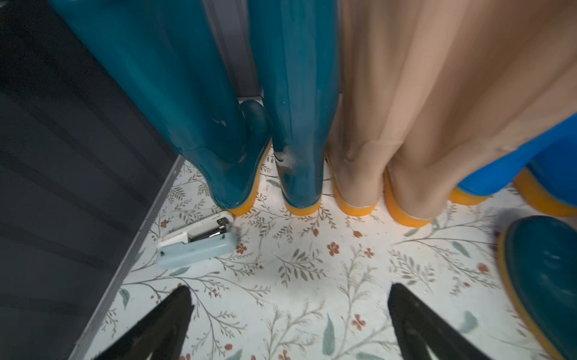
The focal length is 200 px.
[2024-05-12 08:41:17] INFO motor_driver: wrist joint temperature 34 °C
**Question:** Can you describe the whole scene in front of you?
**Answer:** I see a surface with a floral pattern of leaves and small flowers on a pale background. Several tall, glossy teal and beige objects with orange-yellow bases stand along the back, with blue and dark teal items at the right. A small stapler lies on the left, and two dark gripper fingers show at the bottom.

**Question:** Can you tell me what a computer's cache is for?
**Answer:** A cache keeps frequently used data close at hand so the computer can get to it faster.

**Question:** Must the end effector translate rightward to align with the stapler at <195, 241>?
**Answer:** No.

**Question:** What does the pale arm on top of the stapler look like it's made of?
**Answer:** Metal or plastic

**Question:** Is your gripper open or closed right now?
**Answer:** It is open, with a gap between the two dark fingers.

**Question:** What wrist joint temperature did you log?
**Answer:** 34 °C

